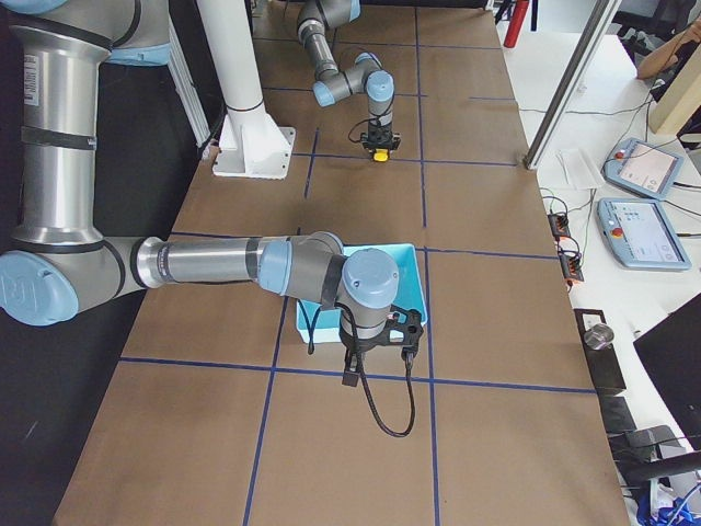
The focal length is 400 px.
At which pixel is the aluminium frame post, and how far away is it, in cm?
(601, 16), 101.6 cm
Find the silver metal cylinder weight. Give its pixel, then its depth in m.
(599, 335), 1.091 m
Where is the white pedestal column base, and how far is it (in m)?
(251, 143), 1.373 m
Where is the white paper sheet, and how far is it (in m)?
(579, 173), 1.564 m
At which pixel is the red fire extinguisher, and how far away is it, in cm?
(516, 20), 201.4 cm
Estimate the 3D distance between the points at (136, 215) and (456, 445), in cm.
110.2
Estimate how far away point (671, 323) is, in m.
0.894
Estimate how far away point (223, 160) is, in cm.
144.5
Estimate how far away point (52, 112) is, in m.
0.547
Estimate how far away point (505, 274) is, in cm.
118.8
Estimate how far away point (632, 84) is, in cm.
192.7
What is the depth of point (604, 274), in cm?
130.9
